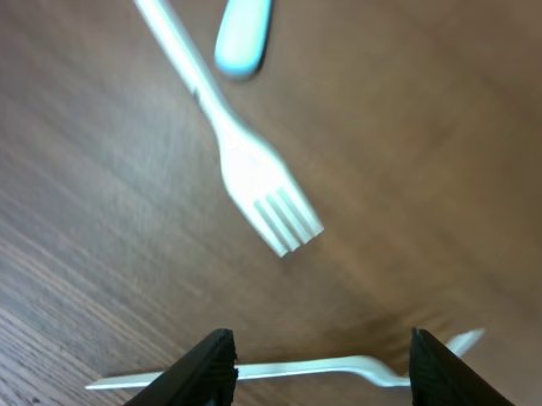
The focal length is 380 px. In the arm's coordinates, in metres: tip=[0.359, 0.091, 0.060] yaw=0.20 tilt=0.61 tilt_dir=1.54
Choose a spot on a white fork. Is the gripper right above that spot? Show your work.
White fork: at (259, 194)
Where the gripper would land: (294, 310)
Offset right in the image ≈ -0.017 m
Offset up in the image ≈ 0.051 m
Image right, in the arm's axes = (cos(yaw), sin(yaw)) = (cos(0.20), sin(0.20)) = (0.980, 0.199)
Image up, in the arm's axes = (-sin(yaw), cos(yaw)) = (-0.199, 0.980)
Move = offset right × image right + offset up × image up = -0.017 × (0.980, 0.199) + 0.051 × (-0.199, 0.980) = (-0.027, 0.047) m
New position = tip + move = (0.359, 0.091) + (-0.027, 0.047) = (0.332, 0.138) m
Distance to move = √((-0.027)² + 0.047²) = 0.054 m
Lined up (within 0.02 m)? 0.054 ≥ 0.02, so no
